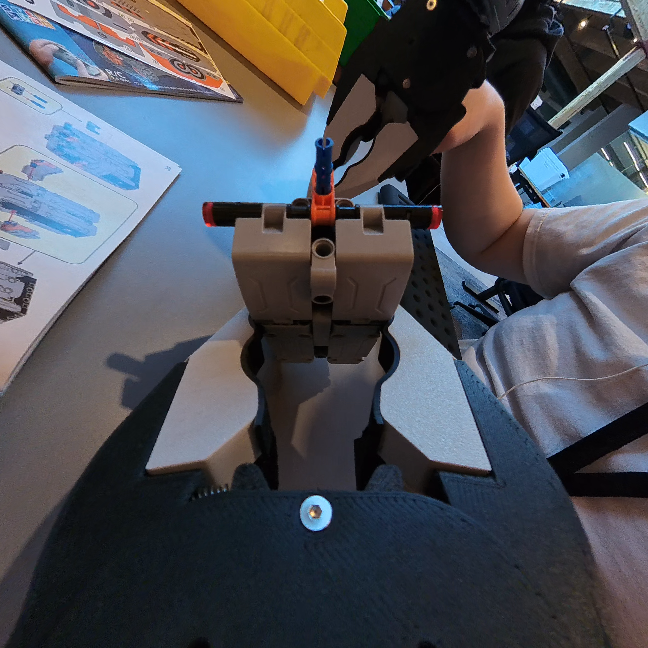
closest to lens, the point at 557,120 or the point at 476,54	point at 476,54
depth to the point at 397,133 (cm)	21
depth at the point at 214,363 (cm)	9
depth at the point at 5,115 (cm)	15
